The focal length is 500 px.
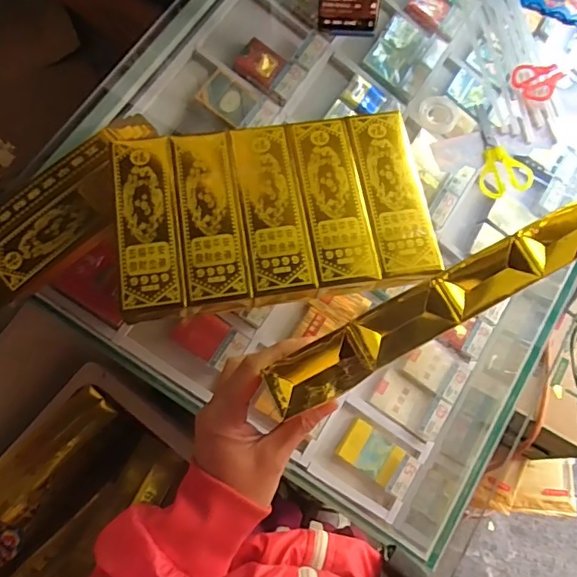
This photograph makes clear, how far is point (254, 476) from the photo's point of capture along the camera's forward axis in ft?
1.083

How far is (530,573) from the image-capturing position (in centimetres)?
118.2

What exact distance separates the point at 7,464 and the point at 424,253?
80.0cm

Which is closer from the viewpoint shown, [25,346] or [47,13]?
[25,346]

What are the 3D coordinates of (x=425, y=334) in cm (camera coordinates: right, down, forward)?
(9.0, 3.0, 32.7)

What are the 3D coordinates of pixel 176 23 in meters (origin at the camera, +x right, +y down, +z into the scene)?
(-0.146, -0.345, 0.654)

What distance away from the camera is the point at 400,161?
1.784 feet

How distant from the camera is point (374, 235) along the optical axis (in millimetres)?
516

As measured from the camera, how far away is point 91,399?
0.918m

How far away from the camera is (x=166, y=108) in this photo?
663mm

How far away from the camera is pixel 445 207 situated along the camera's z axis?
71.6 centimetres

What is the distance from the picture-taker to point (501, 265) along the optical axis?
338 mm

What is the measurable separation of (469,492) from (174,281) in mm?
352

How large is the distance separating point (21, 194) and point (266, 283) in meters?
0.300

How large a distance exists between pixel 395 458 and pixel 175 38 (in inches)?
24.48

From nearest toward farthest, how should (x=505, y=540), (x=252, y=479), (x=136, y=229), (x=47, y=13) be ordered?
(x=252, y=479) → (x=136, y=229) → (x=505, y=540) → (x=47, y=13)

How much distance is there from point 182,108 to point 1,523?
2.471ft

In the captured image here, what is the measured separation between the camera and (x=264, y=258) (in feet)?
1.646

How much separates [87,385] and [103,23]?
54.59 inches

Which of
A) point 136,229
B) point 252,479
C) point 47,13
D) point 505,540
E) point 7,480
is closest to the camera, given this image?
point 252,479

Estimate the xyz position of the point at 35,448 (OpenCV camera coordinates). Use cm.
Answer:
(-44.9, 28.3, 88.2)

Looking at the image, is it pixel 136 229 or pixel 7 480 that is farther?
pixel 7 480
